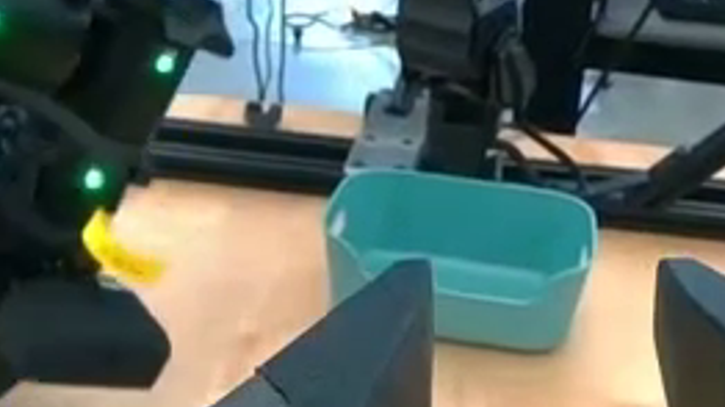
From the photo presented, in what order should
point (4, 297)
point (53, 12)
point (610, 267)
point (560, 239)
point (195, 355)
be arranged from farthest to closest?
point (610, 267)
point (560, 239)
point (195, 355)
point (4, 297)
point (53, 12)

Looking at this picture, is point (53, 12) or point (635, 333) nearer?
point (53, 12)

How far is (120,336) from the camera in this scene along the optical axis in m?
0.374

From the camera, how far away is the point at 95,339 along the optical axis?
0.369 metres

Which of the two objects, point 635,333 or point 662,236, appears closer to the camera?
point 635,333

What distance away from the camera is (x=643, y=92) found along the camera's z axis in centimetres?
96.6

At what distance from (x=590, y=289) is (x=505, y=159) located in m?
0.154

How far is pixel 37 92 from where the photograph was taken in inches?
14.37

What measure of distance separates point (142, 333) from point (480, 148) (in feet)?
1.110

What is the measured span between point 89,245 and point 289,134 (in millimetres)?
328

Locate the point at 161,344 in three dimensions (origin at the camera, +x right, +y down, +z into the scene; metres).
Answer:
(-0.081, 0.058, 0.385)

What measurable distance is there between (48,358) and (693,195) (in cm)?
47.7

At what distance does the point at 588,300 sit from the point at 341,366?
0.498 meters

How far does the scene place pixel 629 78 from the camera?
0.963 meters

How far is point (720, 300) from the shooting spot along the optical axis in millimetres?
89

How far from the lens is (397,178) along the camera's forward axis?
1.842ft

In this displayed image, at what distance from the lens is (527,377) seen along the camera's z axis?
0.481m

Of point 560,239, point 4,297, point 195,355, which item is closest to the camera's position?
point 4,297

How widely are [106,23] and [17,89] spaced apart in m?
0.044

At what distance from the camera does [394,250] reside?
579 millimetres

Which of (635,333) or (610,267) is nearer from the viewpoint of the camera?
(635,333)

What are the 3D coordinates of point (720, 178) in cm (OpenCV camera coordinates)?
(28.3, -2.0, 68.1)

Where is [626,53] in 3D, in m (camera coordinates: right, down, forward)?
(0.289, -0.163, 0.945)
